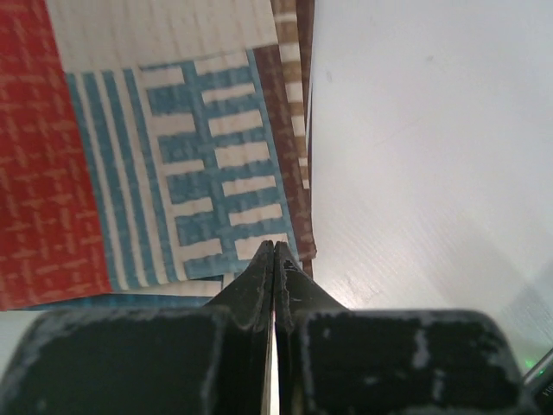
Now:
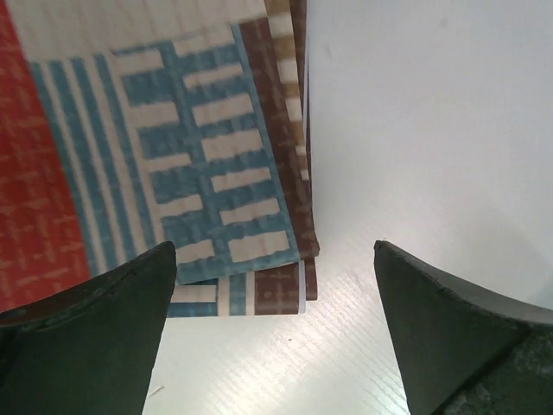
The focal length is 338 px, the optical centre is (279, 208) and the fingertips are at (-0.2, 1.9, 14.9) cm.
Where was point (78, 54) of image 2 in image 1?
[109, 68]
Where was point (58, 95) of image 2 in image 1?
[89, 103]
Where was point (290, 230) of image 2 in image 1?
[291, 233]
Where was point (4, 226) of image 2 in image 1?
[31, 217]
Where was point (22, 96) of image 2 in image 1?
[57, 102]
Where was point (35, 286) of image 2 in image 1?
[55, 275]
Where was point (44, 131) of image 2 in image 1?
[74, 134]
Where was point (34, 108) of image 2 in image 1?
[66, 113]
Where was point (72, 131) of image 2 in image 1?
[98, 136]
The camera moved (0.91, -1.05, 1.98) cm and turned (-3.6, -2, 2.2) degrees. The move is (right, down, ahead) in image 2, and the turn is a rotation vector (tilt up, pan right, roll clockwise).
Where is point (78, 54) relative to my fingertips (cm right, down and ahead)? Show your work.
In image 1: (109, 68)
Lens distortion: small
Without the rotation = (109, 68) rotated by (3.6, 2, -2.2) degrees = (113, 52)
Parallax in x = 113 - 78 = 35 px
Pixels from centre = 113 - 279 = -166 px
Depth = (focal length × move right - pixels from centre × move ahead) / parallax = (338 × 0.91 - (-166) × 1.98) / 35 = (307.58 - (-328.68)) / 35 = 636.26 / 35 = 18.2 cm
Right of the camera ≈ -11.0 cm
Down from the camera ≈ -8.4 cm
From the fingertips = (right, down, depth) - fingertips = (-11.0, -8.4, 18.2) - (-0.2, 1.9, 14.9) = (-10.8, -10.3, 3.3) cm
Between the fingers? no
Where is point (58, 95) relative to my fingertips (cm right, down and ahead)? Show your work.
In image 1: (89, 103)
Lens distortion: small
Without the rotation = (89, 103) rotated by (3.6, 2, -2.2) degrees = (96, 89)
Parallax in x = 96 - 58 = 38 px
Pixels from centre = 96 - 279 = -183 px
Depth = (focal length × move right - pixels from centre × move ahead) / parallax = (338 × 0.91 - (-183) × 1.98) / 38 = (307.58 - (-362.34)) / 38 = 669.92 / 38 = 17.6 cm
Right of the camera ≈ -11.7 cm
Down from the camera ≈ -6.0 cm
From the fingertips = (right, down, depth) - fingertips = (-11.7, -6.0, 17.6) - (-0.2, 1.9, 14.9) = (-11.5, -7.9, 2.7) cm
Between the fingers? no
